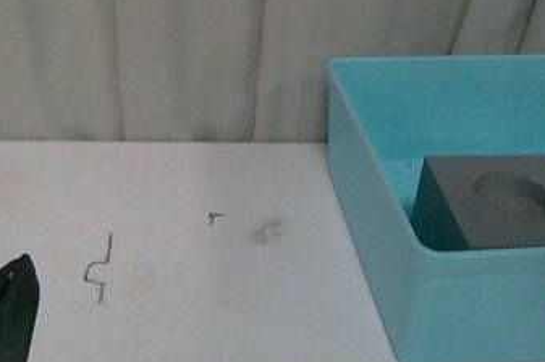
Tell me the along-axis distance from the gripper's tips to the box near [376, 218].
About 25.4 centimetres.

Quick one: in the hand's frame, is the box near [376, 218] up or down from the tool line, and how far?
Move the gripper 18.9 centimetres down.

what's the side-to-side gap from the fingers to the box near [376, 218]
Probably 8.6 centimetres to the right.

